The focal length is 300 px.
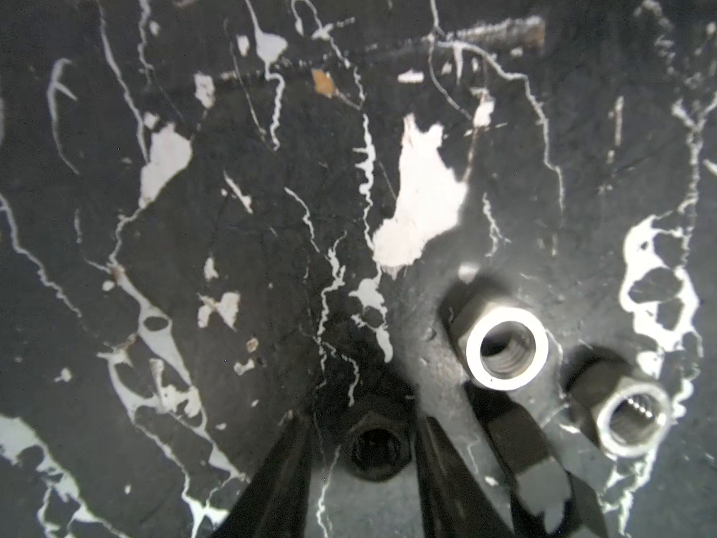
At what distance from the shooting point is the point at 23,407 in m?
0.10

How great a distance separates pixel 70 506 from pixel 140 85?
5.07 inches

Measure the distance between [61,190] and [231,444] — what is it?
87 mm

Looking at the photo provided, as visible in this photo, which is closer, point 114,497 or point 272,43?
point 272,43

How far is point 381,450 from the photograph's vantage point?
0.09 m

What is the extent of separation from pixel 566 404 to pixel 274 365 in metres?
0.10

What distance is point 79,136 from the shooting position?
8.4 cm

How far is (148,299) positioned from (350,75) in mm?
85

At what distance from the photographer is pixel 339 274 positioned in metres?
0.09

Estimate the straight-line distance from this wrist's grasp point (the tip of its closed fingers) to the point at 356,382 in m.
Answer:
0.01

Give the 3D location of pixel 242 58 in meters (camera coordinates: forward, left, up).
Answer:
(0.080, 0.031, 0.053)

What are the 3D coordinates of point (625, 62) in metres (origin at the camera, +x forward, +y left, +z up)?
(0.081, -0.075, 0.054)

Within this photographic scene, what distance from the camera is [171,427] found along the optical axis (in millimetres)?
100

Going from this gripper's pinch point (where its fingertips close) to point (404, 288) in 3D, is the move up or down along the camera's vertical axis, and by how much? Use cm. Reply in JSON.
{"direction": "up", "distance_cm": 4.3}

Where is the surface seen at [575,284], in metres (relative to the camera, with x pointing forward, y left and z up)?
(0.093, -0.068, -0.005)

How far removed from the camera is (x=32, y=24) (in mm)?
78

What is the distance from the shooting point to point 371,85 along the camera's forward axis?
0.268 ft

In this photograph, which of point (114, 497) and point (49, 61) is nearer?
point (49, 61)

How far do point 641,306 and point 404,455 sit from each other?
8.8cm

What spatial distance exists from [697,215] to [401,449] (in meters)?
0.11

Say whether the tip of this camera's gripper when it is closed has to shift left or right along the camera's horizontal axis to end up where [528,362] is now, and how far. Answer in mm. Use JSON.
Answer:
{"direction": "right", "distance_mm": 46}

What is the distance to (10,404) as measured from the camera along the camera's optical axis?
9.8cm

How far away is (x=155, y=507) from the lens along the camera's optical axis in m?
0.10

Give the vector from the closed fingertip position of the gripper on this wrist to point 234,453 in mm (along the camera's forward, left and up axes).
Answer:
(6, 44, -9)
